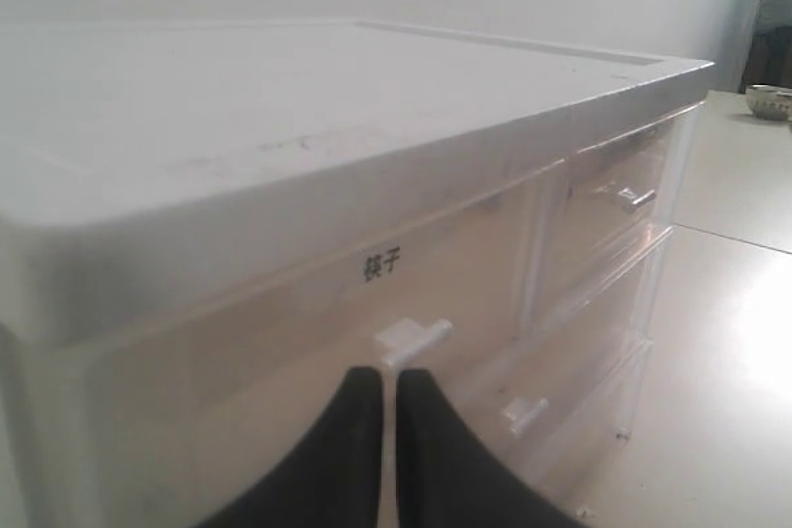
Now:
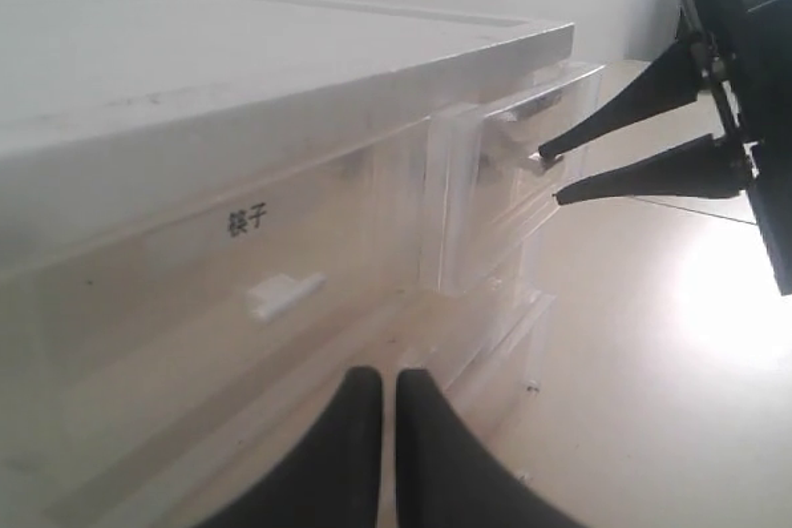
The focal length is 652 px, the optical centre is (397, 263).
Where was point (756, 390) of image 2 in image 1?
out of view
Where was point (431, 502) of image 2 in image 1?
on the gripper
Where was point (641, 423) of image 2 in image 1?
[718, 473]
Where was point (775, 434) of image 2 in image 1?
out of view
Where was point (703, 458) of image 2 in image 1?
[785, 515]
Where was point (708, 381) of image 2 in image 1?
[790, 433]
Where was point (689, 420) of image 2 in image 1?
[769, 474]
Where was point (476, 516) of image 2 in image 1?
on the gripper
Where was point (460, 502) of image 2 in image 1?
on the gripper
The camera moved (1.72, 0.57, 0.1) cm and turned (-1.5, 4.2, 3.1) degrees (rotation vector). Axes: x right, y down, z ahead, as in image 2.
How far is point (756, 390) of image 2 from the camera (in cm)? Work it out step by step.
In image 1: out of view, so can't triangulate
Estimated depth ≈ 45.0 cm
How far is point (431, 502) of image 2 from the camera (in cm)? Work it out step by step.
In image 1: it moves with the camera, so can't triangulate
Estimated depth ≈ 7.2 cm
